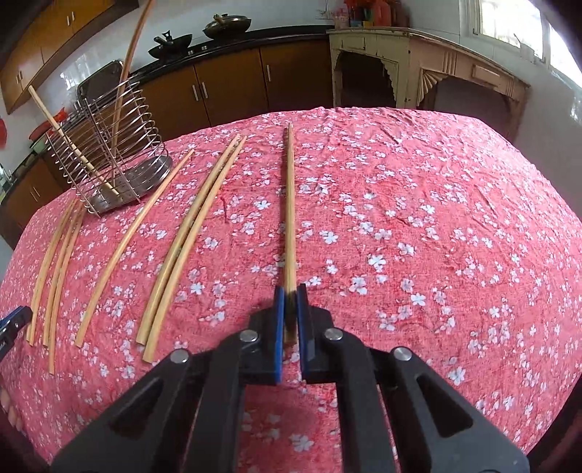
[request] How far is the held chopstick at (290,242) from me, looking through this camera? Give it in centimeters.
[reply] about 14.7 cm
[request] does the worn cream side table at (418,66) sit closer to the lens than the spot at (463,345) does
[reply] no
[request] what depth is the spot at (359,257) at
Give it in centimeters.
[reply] about 13.8 cm
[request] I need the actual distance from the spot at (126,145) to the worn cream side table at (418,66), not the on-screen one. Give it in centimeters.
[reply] about 157.4 cm
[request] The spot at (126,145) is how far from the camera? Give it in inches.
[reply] about 42.1 in
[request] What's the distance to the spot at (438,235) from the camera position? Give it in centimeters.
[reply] about 14.1 cm
